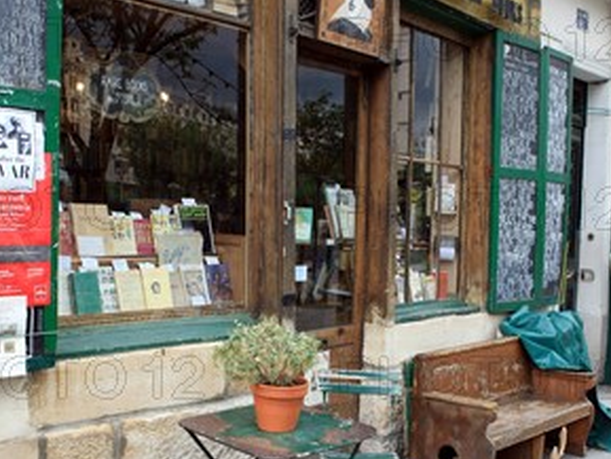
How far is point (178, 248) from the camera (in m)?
4.074
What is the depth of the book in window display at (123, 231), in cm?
384.2
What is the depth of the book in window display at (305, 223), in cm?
470.3
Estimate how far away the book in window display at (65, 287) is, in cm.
351.4
